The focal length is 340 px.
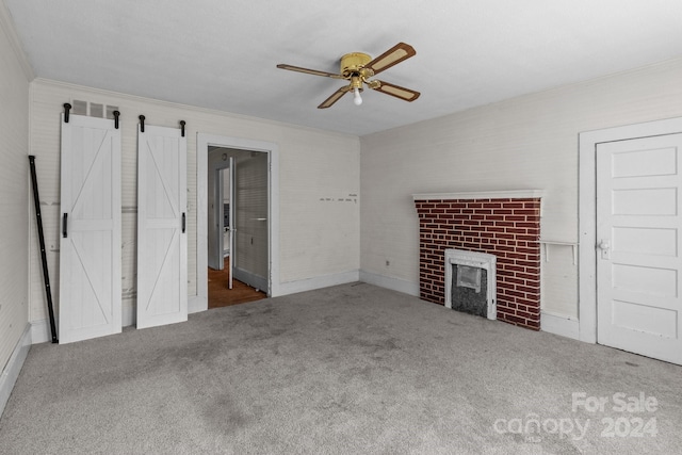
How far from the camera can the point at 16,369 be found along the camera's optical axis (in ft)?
8.51

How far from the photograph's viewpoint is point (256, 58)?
112 inches

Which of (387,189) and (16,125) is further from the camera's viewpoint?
(387,189)

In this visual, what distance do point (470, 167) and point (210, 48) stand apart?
3.25 meters

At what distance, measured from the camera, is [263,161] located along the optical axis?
5367 millimetres

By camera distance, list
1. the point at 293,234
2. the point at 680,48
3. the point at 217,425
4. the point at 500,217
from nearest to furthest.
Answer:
1. the point at 217,425
2. the point at 680,48
3. the point at 500,217
4. the point at 293,234

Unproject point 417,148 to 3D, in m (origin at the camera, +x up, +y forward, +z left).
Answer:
(1.16, 5.01, -1.12)

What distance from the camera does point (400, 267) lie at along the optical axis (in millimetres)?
5316

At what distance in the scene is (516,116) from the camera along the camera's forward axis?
3867 mm

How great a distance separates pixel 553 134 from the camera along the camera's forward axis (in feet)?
11.7

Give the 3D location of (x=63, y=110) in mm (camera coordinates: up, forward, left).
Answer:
(1186, 3439, 2809)

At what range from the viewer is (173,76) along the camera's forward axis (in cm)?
322

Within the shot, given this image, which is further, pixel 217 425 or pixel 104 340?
pixel 104 340

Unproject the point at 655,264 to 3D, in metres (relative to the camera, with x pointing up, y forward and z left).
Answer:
(-0.33, 2.97, -2.75)

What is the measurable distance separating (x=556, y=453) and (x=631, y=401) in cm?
96

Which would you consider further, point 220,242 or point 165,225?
point 220,242

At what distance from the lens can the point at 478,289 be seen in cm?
413

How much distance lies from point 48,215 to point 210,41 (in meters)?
2.46

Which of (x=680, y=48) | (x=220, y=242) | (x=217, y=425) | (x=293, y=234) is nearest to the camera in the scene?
(x=217, y=425)

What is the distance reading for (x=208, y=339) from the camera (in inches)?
134

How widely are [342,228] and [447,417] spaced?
392 centimetres

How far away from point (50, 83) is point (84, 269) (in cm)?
186

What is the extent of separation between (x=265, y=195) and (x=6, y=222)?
3123 millimetres
